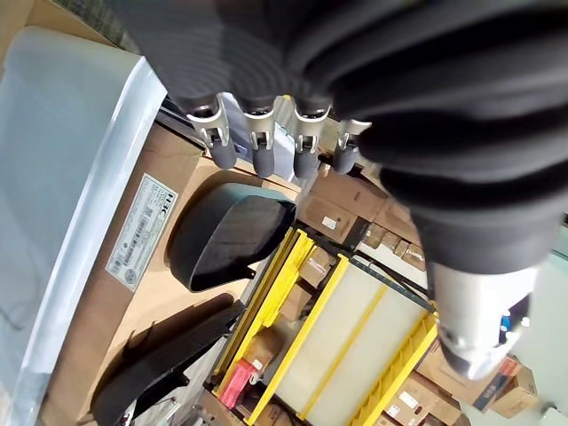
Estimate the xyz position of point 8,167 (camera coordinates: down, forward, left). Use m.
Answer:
(-0.097, 0.419, 0.428)

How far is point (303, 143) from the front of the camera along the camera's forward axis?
157 millimetres

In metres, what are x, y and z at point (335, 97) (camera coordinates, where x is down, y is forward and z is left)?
(-0.033, 0.068, -0.011)

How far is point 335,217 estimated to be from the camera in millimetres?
2083

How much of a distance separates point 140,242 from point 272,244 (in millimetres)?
276

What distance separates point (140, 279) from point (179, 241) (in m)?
0.06

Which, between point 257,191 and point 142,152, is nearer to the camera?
point 142,152

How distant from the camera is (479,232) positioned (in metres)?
0.06

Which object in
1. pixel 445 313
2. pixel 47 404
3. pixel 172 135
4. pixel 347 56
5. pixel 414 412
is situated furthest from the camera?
pixel 414 412

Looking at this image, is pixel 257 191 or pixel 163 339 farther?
pixel 163 339

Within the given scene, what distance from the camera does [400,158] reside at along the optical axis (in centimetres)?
6.3

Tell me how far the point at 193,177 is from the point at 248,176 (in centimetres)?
12.2

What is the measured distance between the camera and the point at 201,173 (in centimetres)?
31.9

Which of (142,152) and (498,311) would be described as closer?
(498,311)

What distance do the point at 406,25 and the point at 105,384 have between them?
0.49 m

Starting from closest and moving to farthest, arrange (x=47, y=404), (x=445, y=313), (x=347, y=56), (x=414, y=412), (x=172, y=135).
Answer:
(x=347, y=56) < (x=445, y=313) < (x=172, y=135) < (x=47, y=404) < (x=414, y=412)

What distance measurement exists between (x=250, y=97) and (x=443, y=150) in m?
0.06

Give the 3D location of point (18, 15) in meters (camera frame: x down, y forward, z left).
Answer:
(-0.354, 0.437, 0.444)

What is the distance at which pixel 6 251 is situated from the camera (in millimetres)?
406

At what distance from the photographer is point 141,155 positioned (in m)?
0.32

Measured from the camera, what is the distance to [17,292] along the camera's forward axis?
1.267 ft

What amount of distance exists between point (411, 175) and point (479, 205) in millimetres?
16

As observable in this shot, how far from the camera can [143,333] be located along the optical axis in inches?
15.29
